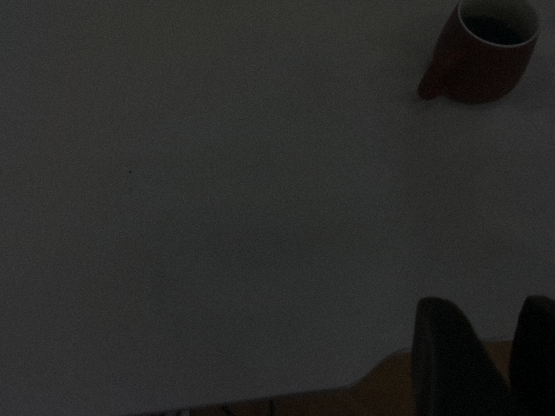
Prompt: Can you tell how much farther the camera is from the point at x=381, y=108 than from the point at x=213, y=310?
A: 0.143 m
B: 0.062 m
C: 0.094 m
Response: C

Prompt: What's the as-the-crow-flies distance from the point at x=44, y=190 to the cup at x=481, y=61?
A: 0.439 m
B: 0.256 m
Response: A

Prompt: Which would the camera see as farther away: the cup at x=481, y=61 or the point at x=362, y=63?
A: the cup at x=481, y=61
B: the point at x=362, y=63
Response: B

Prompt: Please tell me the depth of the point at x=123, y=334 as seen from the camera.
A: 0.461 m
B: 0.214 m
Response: A

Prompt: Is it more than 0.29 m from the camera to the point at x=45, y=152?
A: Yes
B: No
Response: A

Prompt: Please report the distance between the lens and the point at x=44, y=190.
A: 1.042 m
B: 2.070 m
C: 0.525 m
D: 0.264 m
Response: C

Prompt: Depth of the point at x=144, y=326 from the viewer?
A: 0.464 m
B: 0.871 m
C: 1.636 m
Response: A

